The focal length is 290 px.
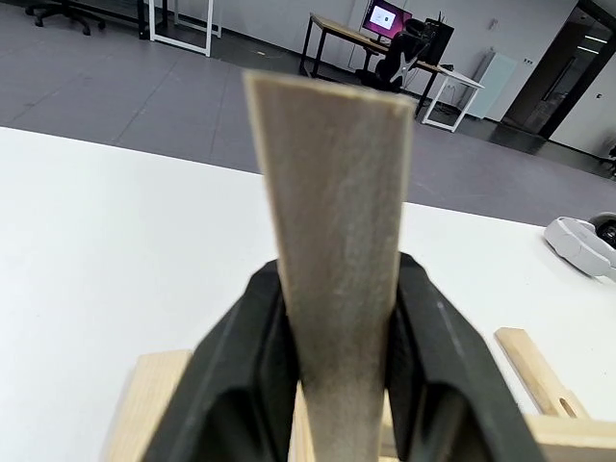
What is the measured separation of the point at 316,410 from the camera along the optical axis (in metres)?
0.077

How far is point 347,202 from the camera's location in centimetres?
5.5

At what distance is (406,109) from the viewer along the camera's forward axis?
52 mm

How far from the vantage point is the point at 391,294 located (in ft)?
0.206

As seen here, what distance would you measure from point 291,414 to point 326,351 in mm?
19

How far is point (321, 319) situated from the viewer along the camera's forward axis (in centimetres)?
6.3

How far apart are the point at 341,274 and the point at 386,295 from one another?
0.036ft

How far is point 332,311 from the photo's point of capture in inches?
2.45

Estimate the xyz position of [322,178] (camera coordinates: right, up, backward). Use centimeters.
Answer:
(0.0, 1.3, -5.4)

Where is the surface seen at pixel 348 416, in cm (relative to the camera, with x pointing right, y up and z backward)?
(0.7, -4.6, -7.8)

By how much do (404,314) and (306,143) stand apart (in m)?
0.039

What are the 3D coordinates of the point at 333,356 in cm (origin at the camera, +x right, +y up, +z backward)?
(0.2, -2.6, -6.8)

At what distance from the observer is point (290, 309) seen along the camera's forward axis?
6.3 cm

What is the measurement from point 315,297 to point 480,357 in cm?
3.4

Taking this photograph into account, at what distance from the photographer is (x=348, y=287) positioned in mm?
60

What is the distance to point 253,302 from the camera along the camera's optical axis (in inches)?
2.46

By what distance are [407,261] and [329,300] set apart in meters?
0.025

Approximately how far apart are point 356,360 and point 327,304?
0.017m
